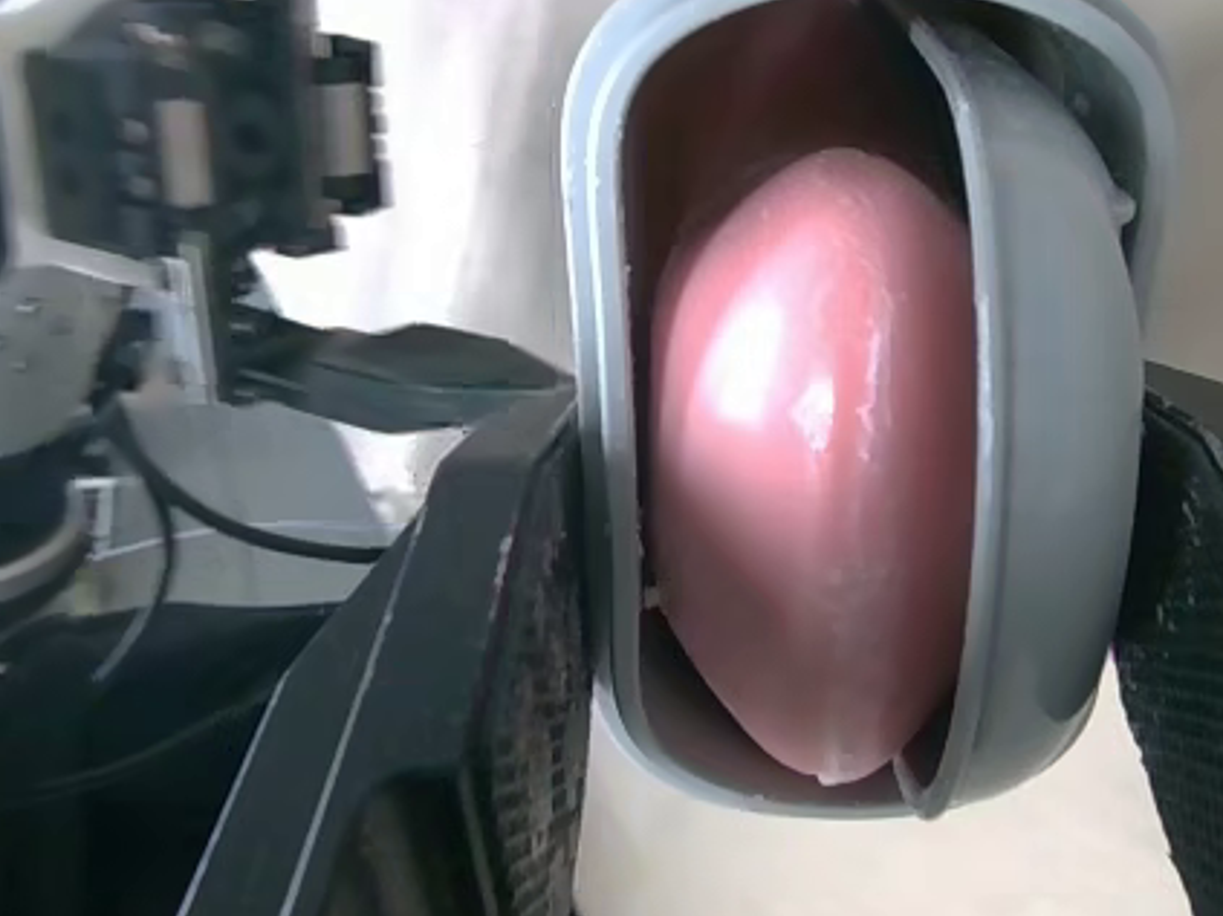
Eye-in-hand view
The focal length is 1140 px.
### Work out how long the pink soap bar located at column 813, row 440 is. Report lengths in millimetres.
Around 41 millimetres, longest side.

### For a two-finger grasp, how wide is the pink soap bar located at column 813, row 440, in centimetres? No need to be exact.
Probably around 2 centimetres.

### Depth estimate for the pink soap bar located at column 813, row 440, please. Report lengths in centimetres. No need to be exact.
About 7 centimetres.

